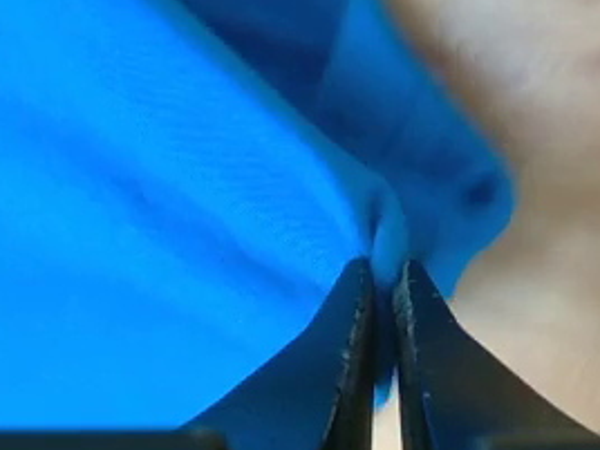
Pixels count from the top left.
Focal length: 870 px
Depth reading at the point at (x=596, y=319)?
~164 mm

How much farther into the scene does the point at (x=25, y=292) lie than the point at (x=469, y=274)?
~41 mm

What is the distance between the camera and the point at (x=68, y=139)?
~192 mm

